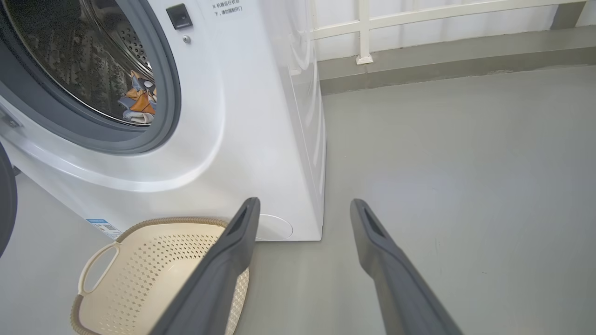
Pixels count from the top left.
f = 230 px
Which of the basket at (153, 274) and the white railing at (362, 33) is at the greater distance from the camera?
The white railing

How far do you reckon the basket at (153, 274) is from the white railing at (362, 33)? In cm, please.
109.3 cm

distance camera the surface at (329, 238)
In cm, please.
51.1 cm

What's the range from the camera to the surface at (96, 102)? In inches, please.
17.3 in

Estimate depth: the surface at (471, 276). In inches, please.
15.7 in

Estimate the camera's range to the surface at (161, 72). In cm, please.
27.9 cm

